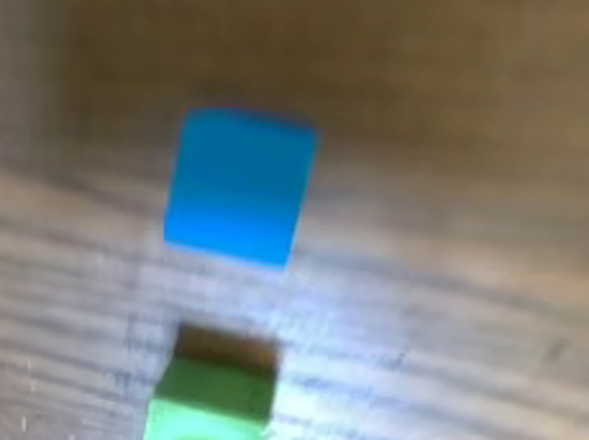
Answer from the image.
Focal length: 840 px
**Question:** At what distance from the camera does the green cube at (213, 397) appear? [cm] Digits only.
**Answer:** 18.3

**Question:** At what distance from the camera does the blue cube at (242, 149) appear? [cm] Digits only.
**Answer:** 16.9

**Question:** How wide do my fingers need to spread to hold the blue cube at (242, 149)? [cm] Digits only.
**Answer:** 2.6

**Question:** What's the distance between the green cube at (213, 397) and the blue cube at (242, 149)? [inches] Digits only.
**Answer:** 2.2

